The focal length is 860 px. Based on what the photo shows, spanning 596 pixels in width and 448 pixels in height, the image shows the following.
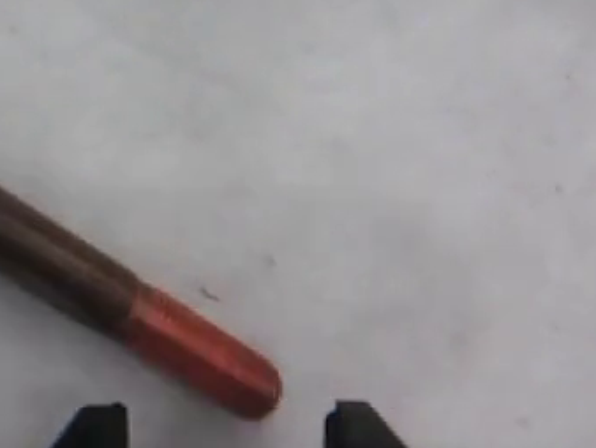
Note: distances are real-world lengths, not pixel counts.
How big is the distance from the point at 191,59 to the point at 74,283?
0.038 m

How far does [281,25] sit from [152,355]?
5.5 centimetres

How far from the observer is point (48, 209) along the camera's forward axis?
126mm

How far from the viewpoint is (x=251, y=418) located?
139 millimetres

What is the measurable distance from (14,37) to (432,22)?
6.9 centimetres

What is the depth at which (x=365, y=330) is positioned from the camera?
154 mm

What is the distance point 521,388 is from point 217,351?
0.225 feet

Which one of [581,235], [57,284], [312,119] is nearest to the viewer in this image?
[57,284]

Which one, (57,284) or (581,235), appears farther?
(581,235)

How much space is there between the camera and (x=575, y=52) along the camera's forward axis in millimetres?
158

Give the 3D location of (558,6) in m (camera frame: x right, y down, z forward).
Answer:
(0.045, -0.038, 0.155)

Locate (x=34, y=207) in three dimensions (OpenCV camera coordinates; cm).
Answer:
(-3.9, -0.2, 12.5)

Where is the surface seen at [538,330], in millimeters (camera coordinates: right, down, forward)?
(46, 20, 170)

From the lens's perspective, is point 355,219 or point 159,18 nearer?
point 159,18

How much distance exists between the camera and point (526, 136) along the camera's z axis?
0.158 meters

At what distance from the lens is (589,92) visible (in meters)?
0.162

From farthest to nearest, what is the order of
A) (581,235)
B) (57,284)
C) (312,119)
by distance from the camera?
(581,235) → (312,119) → (57,284)

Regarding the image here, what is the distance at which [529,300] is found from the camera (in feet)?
0.550

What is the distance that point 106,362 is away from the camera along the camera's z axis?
0.444 feet

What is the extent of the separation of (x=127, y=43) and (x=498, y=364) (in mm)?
93

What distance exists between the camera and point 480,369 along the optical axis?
0.547 ft

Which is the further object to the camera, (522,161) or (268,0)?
(522,161)
